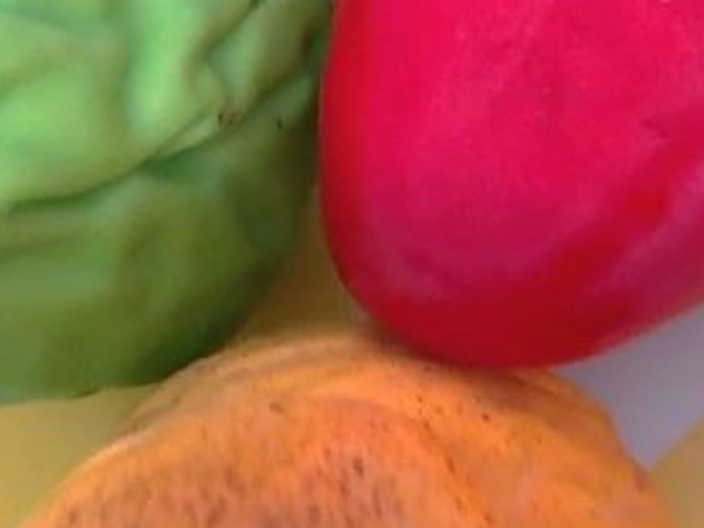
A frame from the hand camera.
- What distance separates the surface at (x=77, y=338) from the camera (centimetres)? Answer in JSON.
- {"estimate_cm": 8.9}
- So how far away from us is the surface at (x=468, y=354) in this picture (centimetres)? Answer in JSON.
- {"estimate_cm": 8.8}
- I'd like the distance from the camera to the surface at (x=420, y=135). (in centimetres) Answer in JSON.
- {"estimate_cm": 8.3}
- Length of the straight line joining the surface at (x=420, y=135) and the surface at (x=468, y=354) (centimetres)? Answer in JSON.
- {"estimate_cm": 2.0}
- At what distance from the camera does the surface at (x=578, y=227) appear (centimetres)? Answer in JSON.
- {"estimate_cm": 7.9}
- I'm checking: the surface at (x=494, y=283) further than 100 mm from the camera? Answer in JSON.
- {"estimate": false}
